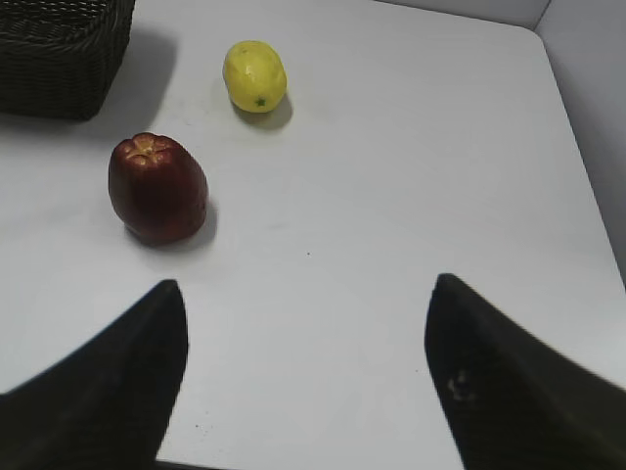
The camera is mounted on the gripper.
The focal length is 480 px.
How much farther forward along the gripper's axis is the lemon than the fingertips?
0.374 m ahead.
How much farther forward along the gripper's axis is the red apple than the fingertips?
0.223 m ahead.
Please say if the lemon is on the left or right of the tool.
The lemon? left.
